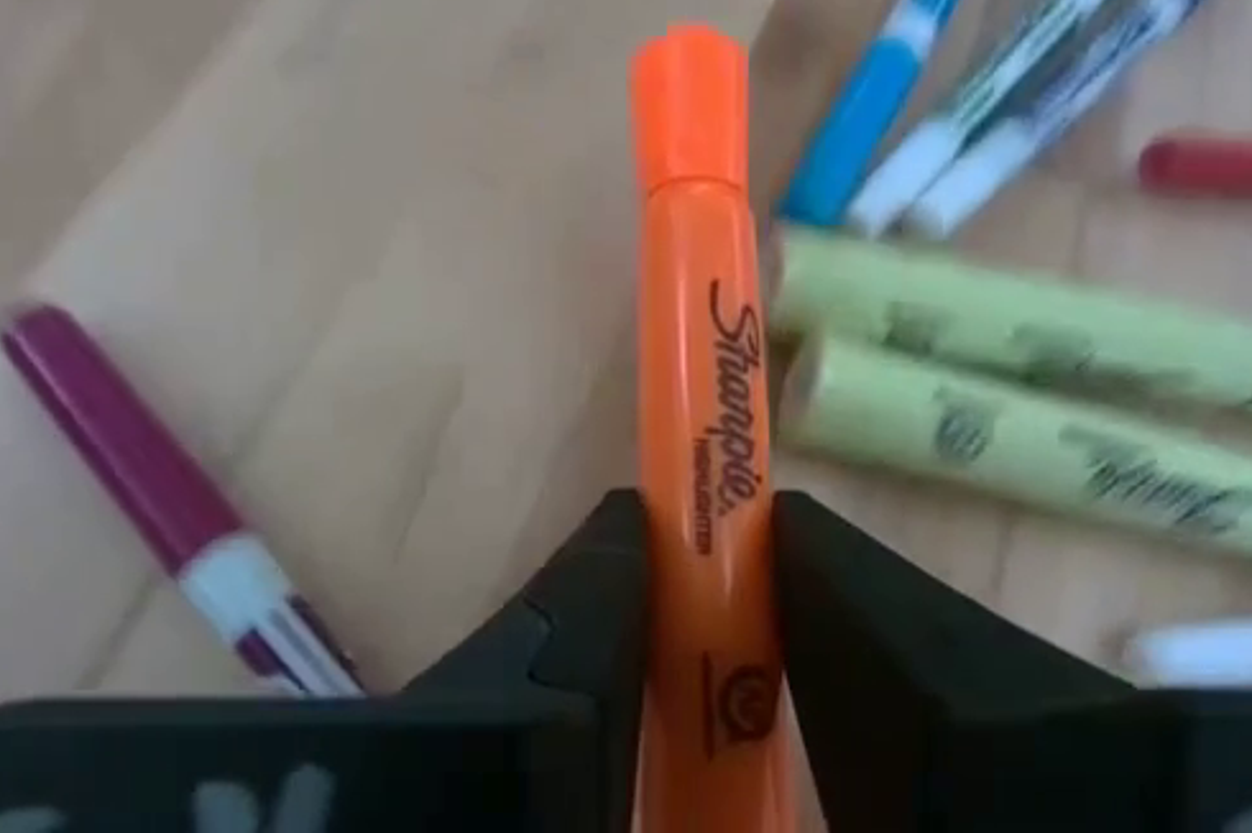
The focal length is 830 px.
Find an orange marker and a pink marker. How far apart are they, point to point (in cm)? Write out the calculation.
Orange marker: at (714, 744), depth ≈ 9.1 cm
Pink marker: at (221, 563), depth ≈ 11.0 cm
Difference in the image plane ≈ 6.6 cm
Depth difference = 11.0 − 9.1 = 1.9 cm
Straight-line distance = √(difference in the image plane² + depth difference²) = √(6.6² + 1.9²) = 6.9 cm
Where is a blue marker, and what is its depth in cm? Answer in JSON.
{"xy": [862, 116], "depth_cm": 15.5}
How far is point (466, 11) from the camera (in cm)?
15.9
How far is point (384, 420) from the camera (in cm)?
13.1
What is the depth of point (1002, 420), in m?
0.129
